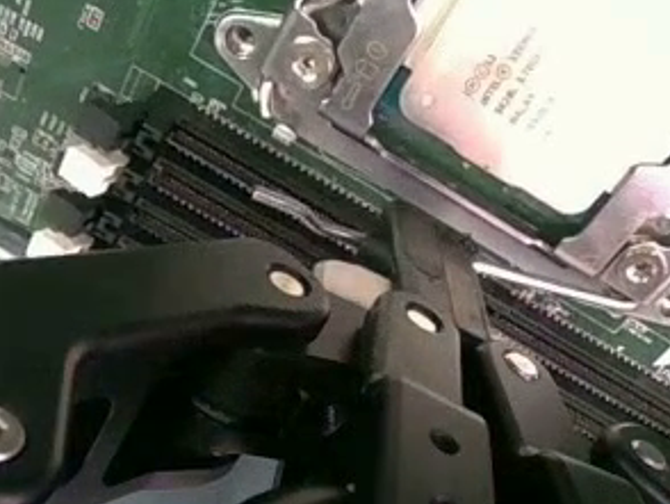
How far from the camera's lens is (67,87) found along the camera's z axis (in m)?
0.18

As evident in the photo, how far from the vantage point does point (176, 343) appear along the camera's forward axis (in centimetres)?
9.8

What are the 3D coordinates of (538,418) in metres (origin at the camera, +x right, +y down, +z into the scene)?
(0.027, 0.022, 0.116)

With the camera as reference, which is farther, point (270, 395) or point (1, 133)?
point (1, 133)

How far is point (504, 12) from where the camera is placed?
0.475 feet

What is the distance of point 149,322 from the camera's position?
9.5cm

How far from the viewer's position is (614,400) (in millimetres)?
185

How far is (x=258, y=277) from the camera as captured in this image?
0.11 meters

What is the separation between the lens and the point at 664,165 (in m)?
0.15

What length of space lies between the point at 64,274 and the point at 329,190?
0.09 m

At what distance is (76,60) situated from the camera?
0.17m

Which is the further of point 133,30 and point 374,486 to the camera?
point 133,30

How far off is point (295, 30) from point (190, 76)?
0.03 m

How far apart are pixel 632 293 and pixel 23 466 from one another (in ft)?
0.41

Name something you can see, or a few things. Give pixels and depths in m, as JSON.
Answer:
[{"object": "cpu", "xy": [584, 49], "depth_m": 0.145}]

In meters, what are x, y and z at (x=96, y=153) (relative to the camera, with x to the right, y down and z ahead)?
(-0.042, -0.017, 0.162)

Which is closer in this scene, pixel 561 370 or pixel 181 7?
pixel 181 7

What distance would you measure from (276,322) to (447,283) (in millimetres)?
41
